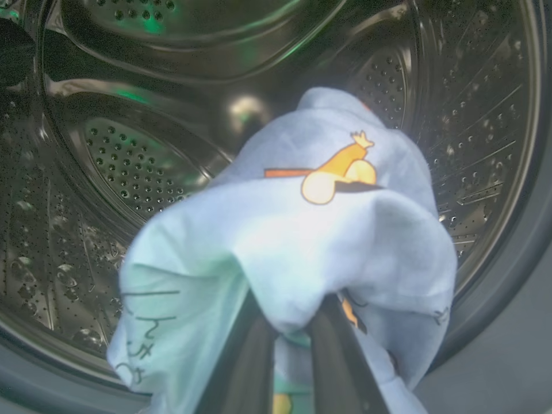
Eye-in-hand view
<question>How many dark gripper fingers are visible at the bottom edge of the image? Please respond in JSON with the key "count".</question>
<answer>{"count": 2}</answer>
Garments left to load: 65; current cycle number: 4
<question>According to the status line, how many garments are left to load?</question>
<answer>65 garments</answer>
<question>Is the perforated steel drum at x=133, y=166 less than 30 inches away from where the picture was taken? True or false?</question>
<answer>true</answer>
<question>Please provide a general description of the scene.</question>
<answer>A gripper holds a pale blue and light green printed fabric item in front of a round, shiny metal drum with many small holes. The drum appears to belong to a laundry machine, and a grey rim surrounds its opening.</answer>
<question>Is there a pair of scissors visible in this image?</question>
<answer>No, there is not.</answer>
